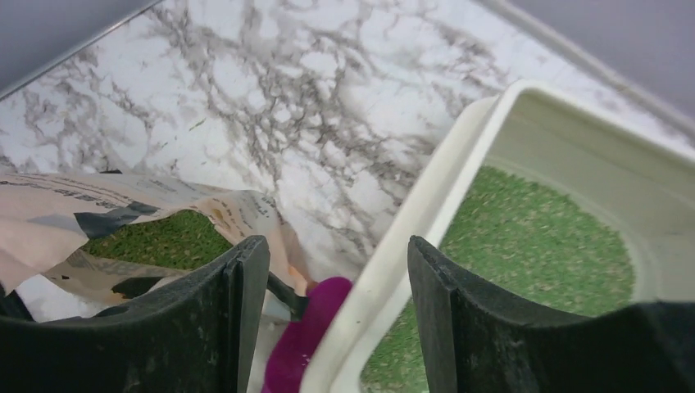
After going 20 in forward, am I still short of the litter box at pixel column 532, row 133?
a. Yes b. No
b.
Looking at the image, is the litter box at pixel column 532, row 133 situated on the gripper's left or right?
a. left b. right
b.
